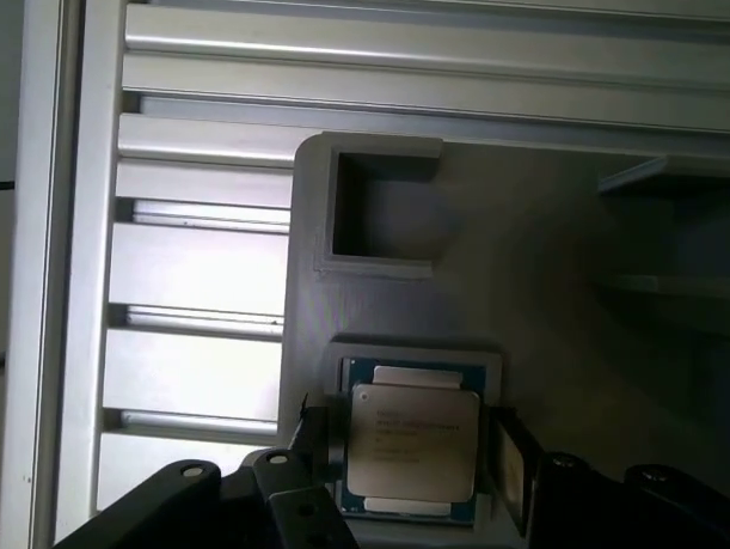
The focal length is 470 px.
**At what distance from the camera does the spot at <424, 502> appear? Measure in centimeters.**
It's roughly 15.7 cm from the lens.

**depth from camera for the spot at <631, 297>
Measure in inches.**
The spot at <631, 297> sits about 6.4 in away.

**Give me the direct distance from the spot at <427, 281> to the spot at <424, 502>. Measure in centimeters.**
Looks like 7.5 cm.

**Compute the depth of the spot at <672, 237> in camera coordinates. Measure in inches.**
I'd say 6.4 in.

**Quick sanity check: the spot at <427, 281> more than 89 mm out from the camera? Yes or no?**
yes

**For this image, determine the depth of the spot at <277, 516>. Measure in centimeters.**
Around 8.2 cm.

